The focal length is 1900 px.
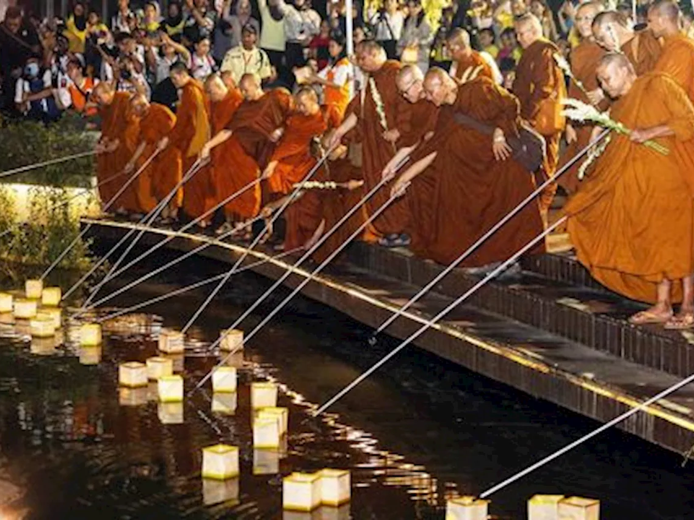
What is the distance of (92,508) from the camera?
7.51m

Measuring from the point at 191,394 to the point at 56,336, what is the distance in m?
2.26

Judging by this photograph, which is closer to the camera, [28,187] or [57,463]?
[57,463]

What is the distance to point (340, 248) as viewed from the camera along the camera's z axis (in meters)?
12.4

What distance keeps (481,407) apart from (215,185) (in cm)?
806

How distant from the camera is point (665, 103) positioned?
382 inches

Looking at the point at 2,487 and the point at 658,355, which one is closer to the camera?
the point at 2,487

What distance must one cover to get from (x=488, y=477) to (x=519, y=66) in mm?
5954

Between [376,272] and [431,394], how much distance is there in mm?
3848

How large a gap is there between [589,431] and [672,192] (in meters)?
1.48

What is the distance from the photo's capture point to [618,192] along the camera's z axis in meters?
10.0

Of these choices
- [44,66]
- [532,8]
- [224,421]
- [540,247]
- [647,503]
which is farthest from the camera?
[44,66]

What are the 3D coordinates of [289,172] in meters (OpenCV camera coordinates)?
(-0.49, -0.74, 16.19)

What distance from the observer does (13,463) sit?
27.3ft

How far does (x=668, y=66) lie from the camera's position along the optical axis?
11.3 meters

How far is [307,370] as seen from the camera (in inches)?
427

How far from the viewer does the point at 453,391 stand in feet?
33.4

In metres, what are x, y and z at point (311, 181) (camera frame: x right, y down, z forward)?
(-0.27, -0.61, 14.69)

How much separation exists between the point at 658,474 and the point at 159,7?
55.5 feet

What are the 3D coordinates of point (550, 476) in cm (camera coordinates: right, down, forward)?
(87, 93, 812)

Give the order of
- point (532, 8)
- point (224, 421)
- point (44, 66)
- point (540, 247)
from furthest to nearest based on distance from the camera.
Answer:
1. point (44, 66)
2. point (532, 8)
3. point (540, 247)
4. point (224, 421)

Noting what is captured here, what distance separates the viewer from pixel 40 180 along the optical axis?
19.5 meters
